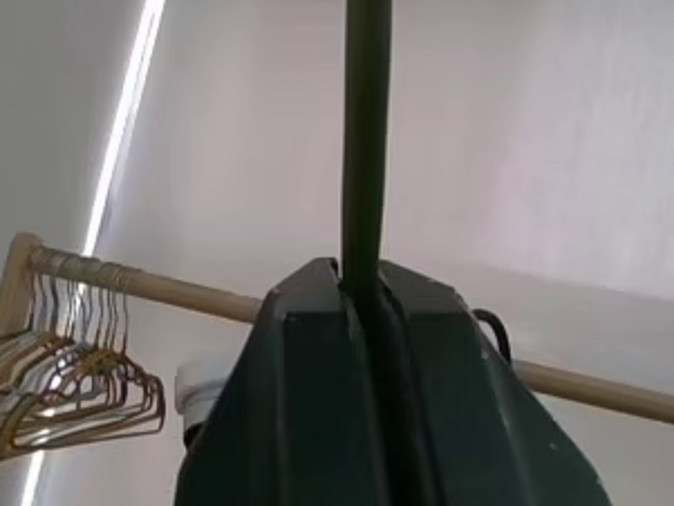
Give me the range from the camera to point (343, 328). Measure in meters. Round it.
0.08 meters

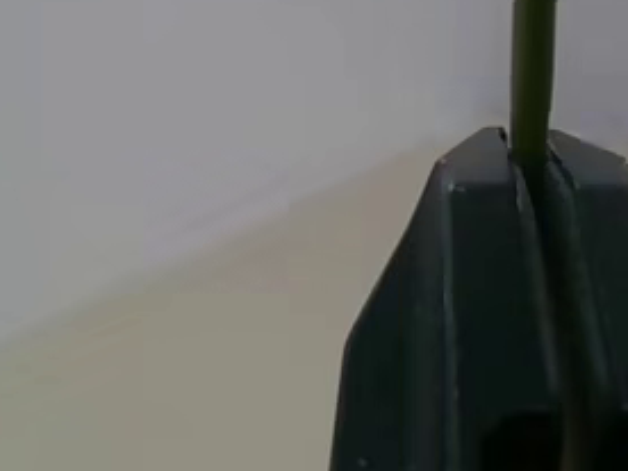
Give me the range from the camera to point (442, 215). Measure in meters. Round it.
0.07 meters

